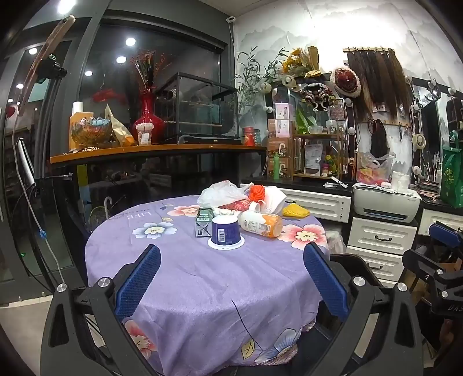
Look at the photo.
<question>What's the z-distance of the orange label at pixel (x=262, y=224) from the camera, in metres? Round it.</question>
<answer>0.44 metres.</answer>
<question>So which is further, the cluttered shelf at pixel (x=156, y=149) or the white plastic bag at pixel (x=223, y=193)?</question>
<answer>The cluttered shelf.</answer>
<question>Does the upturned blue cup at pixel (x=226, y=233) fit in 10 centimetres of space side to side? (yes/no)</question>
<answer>Yes.</answer>
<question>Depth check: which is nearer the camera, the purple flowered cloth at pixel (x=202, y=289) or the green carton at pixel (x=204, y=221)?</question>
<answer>The purple flowered cloth.</answer>
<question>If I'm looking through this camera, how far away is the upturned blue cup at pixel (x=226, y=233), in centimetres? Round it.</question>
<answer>40 centimetres.</answer>
